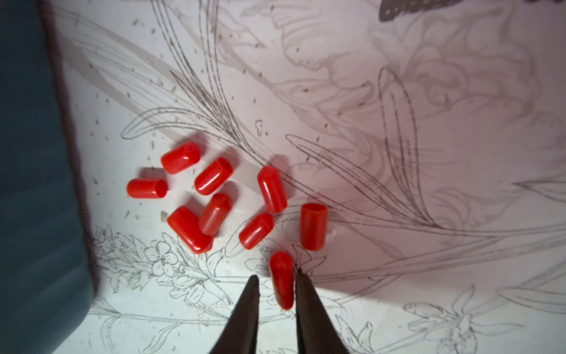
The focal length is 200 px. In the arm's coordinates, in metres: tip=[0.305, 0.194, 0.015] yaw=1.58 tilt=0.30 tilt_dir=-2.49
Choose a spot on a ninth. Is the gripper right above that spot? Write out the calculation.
Ninth: at (281, 280)
Going straight down, the gripper lands at: (279, 286)
Error right in the picture ≈ 0.002 m
Error up in the picture ≈ 0.003 m
Picture right, in the arm's axes = (cos(yaw), sin(yaw)) = (cos(1.58), sin(1.58)) = (-0.009, 1.000)
Picture up, in the arm's axes = (-sin(yaw), cos(yaw)) = (-1.000, -0.009)
Move = error right × picture right + error up × picture up = 0.002 × (-0.009, 1.000) + 0.003 × (-1.000, -0.009) = (-0.003, 0.002) m
New position = tip + move = (0.305, 0.194) + (-0.003, 0.002) = (0.302, 0.196) m
Length of the move = √((-0.003)² + 0.002²) = 0.004 m
Lined up (within 0.02 m)? 0.004 < 0.02, so yes
